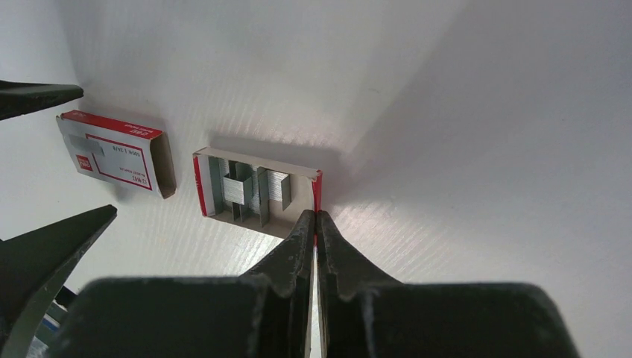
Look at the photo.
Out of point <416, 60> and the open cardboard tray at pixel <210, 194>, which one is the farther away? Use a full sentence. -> Ranking point <416, 60> and the open cardboard tray at pixel <210, 194> by depth, the farther comes out as the open cardboard tray at pixel <210, 194>.
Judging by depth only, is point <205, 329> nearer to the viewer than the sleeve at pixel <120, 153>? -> yes
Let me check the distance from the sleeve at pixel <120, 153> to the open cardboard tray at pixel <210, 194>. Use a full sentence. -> The Euclidean distance from the sleeve at pixel <120, 153> to the open cardboard tray at pixel <210, 194> measures 2.3 inches.
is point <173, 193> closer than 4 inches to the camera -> no
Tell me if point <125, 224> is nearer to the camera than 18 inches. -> yes
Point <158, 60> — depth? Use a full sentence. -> Point <158, 60> is at a depth of 6.1 inches.
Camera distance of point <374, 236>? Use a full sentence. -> The distance from the camera to point <374, 236> is 6.2 inches.
